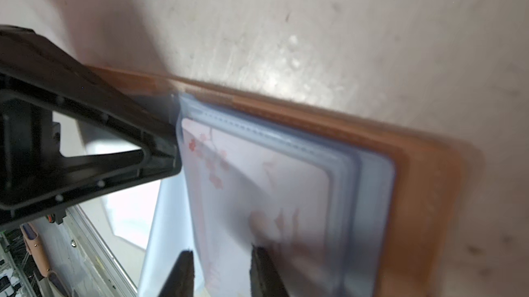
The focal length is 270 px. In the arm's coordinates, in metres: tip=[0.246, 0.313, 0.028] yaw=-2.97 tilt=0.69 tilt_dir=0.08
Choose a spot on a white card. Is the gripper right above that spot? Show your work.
White card: pixel (270, 186)
Going straight down, the gripper lands at: (248, 241)
Offset right in the picture ≈ 0.008 m
Offset up in the picture ≈ 0.027 m
Picture right, in the arm's axes = (cos(yaw), sin(yaw)) = (cos(-2.97), sin(-2.97)) = (-0.985, -0.171)
Picture up, in the arm's axes = (-sin(yaw), cos(yaw)) = (0.171, -0.985)
Move = offset right × picture right + offset up × picture up = 0.008 × (-0.985, -0.171) + 0.027 × (0.171, -0.985) = (-0.003, -0.028) m
New position = tip + move = (0.246, 0.313) + (-0.003, -0.028) = (0.243, 0.285) m
Distance to move = √((-0.003)² + (-0.028)²) = 0.028 m
Lined up (within 0.02 m)? 0.028 ≥ 0.02, so no
